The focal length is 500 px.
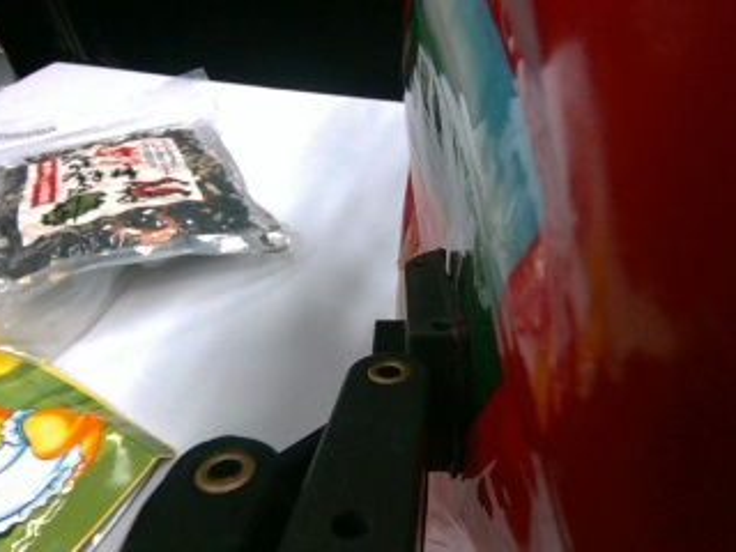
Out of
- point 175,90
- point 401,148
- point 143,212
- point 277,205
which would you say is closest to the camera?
point 143,212

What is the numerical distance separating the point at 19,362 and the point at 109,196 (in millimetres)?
108

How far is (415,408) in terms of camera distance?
68 mm

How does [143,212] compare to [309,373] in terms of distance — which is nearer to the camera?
[309,373]

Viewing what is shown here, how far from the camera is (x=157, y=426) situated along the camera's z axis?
243 millimetres

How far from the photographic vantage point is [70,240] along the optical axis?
0.278 meters

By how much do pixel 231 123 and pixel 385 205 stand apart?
0.596ft

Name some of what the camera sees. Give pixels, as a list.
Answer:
- red film [716,286]

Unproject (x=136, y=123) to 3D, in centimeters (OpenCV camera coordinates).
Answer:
(-20.2, -13.4, 45.1)

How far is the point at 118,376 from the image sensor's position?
0.264 m

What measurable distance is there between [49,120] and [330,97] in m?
0.246

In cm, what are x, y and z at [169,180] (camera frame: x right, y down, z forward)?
(-12.8, -6.2, 33.0)

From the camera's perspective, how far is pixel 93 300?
0.900ft

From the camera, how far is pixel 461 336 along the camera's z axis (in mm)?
83

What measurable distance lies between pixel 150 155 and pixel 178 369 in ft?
0.578

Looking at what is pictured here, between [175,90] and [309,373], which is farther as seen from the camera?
[175,90]

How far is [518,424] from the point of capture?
0.065 metres

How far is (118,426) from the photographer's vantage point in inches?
9.09
